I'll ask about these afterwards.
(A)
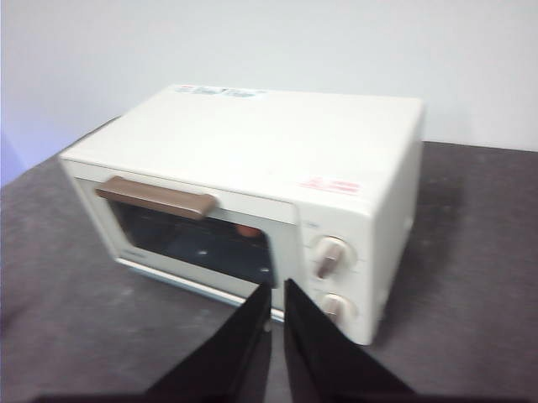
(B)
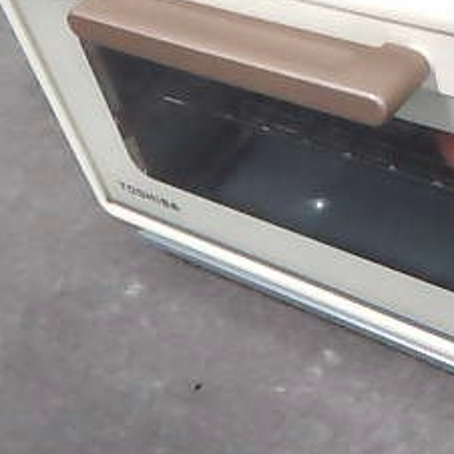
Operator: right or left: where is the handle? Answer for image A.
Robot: Left.
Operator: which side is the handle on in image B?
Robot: Right.
